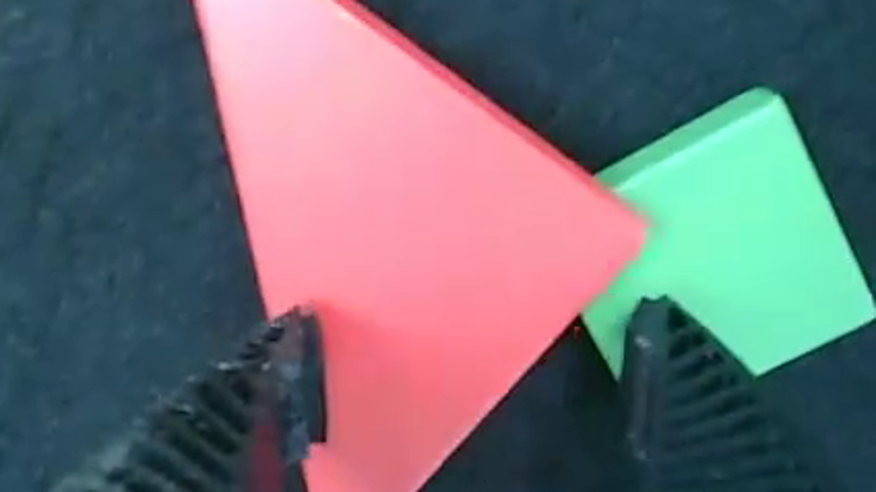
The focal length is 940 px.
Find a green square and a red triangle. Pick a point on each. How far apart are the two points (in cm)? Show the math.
Green square: pixel (740, 238), depth ≈ 12.4 cm
Red triangle: pixel (389, 228), depth ≈ 11.9 cm
Difference in the image plane ≈ 4.6 cm
Depth difference = 12.4 - 11.9 = 0.5 cm
Total distance = √(difference in the image plane² + depth difference²) = √(4.6² + 0.5²) = 4.6 cm
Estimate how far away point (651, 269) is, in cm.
12.4
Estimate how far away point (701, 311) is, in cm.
12.7
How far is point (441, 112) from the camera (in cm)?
11.4
